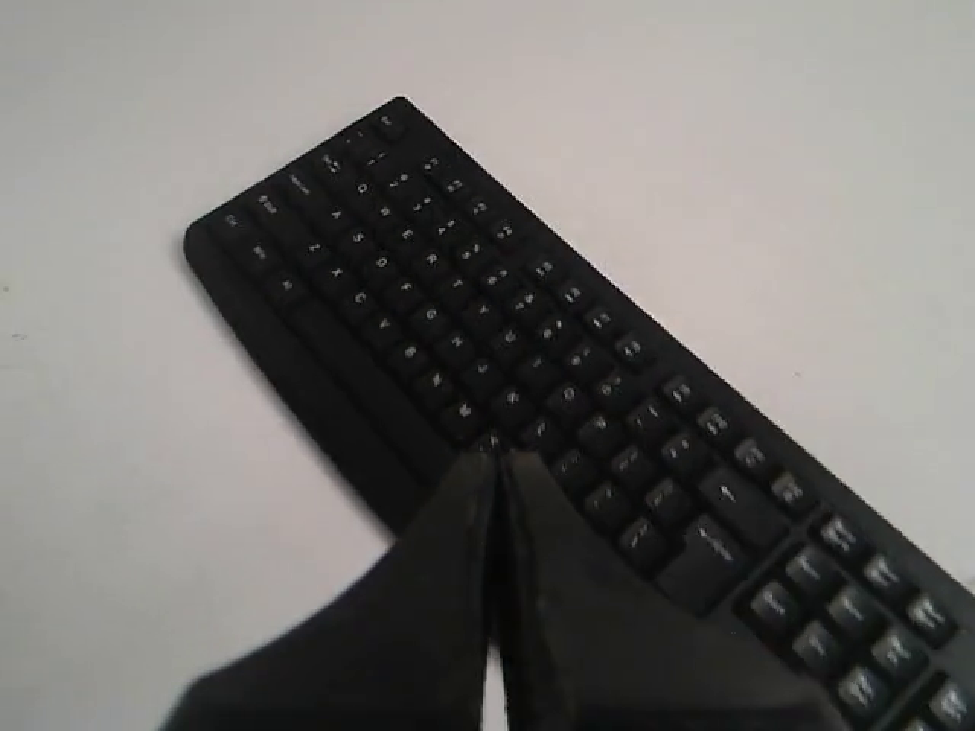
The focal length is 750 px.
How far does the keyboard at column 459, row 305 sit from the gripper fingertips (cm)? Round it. I estimate 23cm.
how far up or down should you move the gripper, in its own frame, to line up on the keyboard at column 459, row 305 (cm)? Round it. Move 3cm down.
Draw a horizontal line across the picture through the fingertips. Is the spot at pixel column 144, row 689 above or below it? In the picture, the spot at pixel column 144, row 689 is below the fingertips.
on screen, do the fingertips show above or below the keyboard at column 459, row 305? The fingertips appear below the keyboard at column 459, row 305 in the picture.
